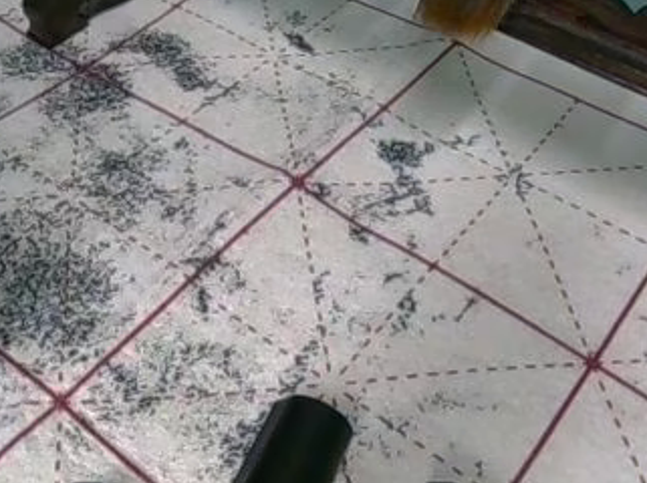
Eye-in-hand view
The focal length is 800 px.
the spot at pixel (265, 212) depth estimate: 0.244 meters.
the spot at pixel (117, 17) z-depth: 0.305 meters.
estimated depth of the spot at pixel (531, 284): 0.236 meters.
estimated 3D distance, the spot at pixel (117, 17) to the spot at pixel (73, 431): 0.178 meters.
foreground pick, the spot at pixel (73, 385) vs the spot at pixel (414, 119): The spot at pixel (73, 385).
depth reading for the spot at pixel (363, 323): 0.222 meters.
